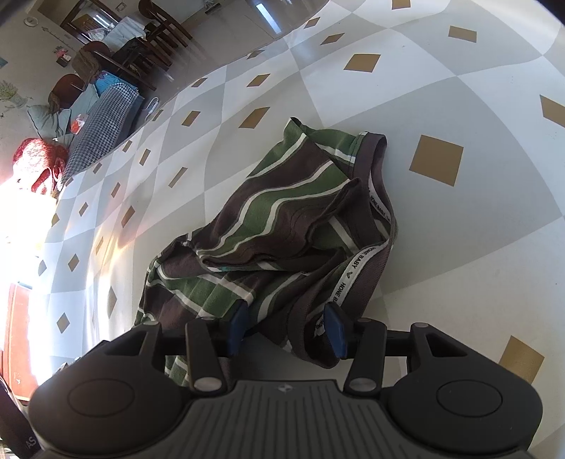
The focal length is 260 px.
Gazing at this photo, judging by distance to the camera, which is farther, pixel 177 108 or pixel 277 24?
pixel 277 24

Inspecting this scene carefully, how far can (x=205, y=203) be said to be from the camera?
12.93 inches

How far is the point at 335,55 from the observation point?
0.317 meters

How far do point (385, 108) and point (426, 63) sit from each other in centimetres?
9.9

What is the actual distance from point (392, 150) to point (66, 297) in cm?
81.8

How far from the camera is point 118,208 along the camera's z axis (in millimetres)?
577

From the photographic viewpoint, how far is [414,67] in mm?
235

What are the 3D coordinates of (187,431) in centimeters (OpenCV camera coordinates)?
(-1.9, 3.7, 4.0)

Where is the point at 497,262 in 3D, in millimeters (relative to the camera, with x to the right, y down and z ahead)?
(157, 13, 146)

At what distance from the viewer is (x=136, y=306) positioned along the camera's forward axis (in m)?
0.343

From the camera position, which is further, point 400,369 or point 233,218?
point 233,218

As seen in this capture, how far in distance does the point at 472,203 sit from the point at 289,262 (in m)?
0.156

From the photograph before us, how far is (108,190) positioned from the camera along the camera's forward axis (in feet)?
2.196

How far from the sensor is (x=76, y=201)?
2.338ft

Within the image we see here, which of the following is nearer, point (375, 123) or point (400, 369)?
point (400, 369)

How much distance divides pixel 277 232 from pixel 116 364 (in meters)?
0.164

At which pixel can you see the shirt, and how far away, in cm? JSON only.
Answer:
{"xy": [283, 218], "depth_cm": 21.0}

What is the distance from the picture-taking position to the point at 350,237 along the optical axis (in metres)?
0.183
